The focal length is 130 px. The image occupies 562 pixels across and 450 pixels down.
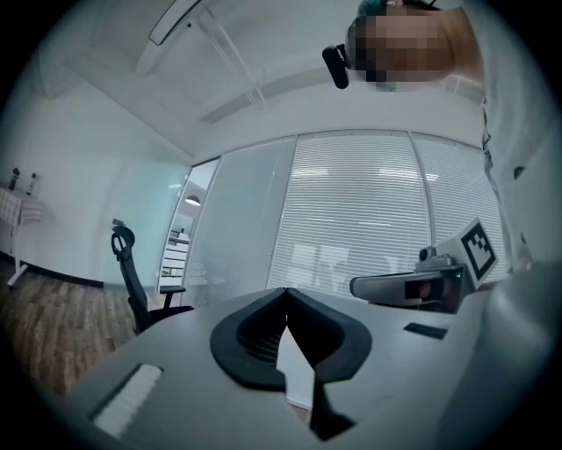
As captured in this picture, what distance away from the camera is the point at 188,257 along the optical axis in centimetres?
142.7

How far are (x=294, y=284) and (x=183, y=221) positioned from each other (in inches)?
99.86

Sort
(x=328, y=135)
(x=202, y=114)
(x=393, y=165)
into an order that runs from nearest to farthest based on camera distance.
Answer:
(x=393, y=165)
(x=328, y=135)
(x=202, y=114)

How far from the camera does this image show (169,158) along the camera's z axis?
5.940 feet

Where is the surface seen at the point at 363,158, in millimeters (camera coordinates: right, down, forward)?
(671, -530, 926)

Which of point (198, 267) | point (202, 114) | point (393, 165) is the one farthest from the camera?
point (202, 114)

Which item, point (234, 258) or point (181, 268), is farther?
point (181, 268)

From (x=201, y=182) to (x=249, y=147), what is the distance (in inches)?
57.45

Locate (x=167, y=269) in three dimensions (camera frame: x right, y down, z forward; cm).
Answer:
(-226.6, 92.3, 207.4)

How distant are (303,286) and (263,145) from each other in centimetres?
153.8

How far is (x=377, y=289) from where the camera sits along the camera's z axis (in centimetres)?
11.7

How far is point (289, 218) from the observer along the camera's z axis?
1.036m

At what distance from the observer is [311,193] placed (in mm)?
1023

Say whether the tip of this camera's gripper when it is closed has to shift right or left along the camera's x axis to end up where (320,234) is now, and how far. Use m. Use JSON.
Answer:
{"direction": "right", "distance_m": 0.263}

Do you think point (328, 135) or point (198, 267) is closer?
point (328, 135)

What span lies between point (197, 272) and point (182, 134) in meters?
2.588

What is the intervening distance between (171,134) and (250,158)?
1.894 m

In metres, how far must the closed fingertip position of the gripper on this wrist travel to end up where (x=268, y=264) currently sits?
0.926

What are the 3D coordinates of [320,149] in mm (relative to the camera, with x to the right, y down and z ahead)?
(366, -679, 1111)

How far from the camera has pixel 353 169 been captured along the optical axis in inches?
36.90

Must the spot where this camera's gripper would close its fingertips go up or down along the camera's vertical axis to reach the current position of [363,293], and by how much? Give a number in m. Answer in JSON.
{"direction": "down", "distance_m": 0.028}

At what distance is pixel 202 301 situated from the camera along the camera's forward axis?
1.152m

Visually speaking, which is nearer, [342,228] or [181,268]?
[342,228]

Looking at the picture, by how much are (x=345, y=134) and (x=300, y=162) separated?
0.522 metres

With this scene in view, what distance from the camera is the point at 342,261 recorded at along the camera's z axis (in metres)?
0.793

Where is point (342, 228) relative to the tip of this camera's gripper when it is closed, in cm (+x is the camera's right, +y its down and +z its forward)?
(41.1, -1.9, 74.4)

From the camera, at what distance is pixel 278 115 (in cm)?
151.6
